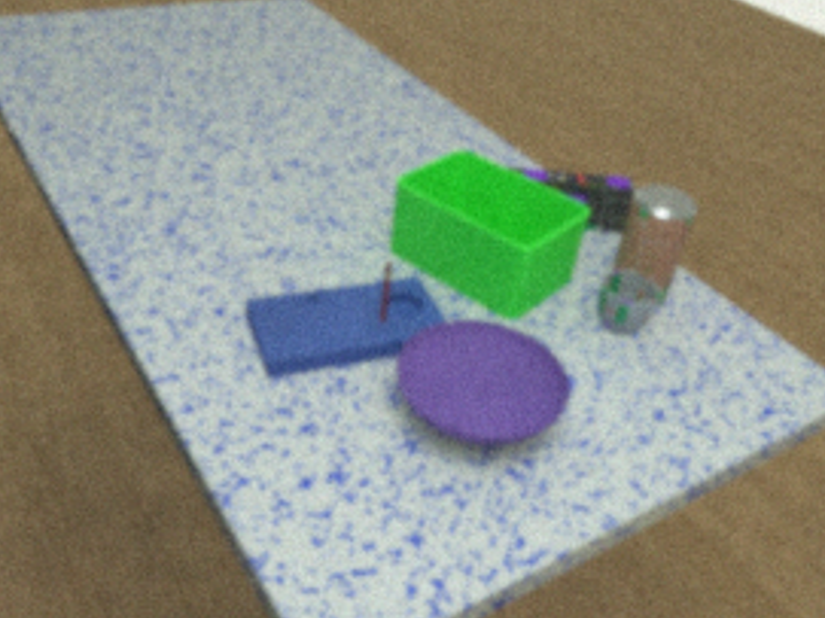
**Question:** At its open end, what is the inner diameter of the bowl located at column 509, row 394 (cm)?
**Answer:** 15.2 centimetres.

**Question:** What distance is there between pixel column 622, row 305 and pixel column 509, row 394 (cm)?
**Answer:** 15.7 centimetres.

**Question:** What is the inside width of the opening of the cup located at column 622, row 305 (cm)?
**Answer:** 5.5 centimetres.

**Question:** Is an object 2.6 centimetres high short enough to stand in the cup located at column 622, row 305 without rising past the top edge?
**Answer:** Yes.

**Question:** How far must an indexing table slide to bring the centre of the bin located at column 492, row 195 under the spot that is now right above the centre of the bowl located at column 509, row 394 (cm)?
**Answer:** 23.6 centimetres.

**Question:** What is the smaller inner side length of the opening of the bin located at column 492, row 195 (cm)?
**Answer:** 11.7 centimetres.

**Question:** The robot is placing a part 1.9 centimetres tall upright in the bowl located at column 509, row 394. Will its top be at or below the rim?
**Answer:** Yes.

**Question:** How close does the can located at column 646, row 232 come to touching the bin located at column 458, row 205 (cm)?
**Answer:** 4.0 centimetres.

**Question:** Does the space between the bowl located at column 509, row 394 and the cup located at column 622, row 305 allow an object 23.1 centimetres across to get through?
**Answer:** No.

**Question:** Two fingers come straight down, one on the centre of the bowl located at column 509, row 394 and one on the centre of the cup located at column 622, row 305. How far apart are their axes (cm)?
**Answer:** 21.5 centimetres.

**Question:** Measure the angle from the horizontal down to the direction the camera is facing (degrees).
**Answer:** 37 degrees.

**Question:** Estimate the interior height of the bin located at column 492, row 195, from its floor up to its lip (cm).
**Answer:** 8.4 centimetres.

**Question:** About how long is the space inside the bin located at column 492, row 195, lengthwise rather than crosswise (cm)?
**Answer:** 17.1 centimetres.

